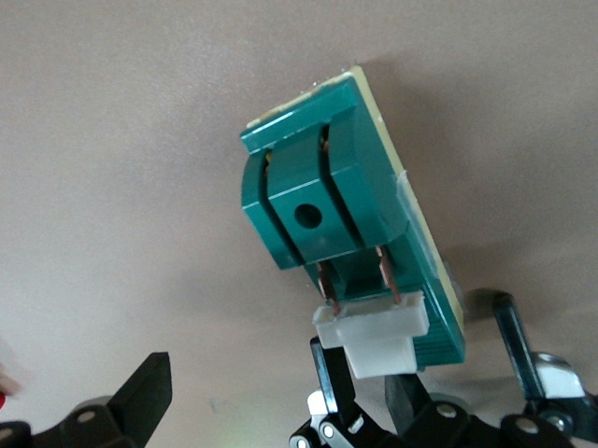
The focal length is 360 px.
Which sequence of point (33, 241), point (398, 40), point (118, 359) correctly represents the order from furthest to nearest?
point (118, 359)
point (33, 241)
point (398, 40)

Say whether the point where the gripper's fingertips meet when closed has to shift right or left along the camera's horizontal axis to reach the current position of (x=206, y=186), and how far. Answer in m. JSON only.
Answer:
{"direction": "left", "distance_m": 0.034}

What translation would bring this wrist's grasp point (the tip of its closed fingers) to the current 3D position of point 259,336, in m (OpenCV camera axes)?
(-0.014, 0.006, 0.050)

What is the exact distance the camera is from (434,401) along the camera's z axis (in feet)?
0.35

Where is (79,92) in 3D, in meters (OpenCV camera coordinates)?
(-0.102, -0.061, 0.164)

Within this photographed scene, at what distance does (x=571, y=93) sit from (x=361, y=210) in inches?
3.04

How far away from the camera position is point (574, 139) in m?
0.12

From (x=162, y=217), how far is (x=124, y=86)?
6.5 centimetres

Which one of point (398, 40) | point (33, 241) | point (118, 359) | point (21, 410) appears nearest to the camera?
point (398, 40)

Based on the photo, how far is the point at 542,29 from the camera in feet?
0.35

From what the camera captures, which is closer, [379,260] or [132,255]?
[379,260]

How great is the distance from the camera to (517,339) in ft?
0.47

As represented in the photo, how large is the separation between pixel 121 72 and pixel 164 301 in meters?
0.13

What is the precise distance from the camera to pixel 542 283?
0.477 ft

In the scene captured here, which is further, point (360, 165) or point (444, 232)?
point (444, 232)

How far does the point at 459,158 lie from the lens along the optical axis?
13.0 cm

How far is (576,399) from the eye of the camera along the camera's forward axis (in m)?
0.14

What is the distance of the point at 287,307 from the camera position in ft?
0.64

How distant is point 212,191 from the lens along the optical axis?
0.557 feet

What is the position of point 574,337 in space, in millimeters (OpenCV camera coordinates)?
(117, 48, 154)

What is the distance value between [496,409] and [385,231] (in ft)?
0.49

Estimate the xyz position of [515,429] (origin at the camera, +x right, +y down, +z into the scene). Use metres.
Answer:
(0.055, 0.053, 0.093)

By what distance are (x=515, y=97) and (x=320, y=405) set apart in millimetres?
148

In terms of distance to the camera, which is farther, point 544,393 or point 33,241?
point 33,241

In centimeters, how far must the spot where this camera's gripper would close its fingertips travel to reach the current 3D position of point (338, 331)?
4.4

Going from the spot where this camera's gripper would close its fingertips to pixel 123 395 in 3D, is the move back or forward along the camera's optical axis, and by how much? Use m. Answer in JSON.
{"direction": "back", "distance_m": 0.048}

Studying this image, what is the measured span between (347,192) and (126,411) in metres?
0.10
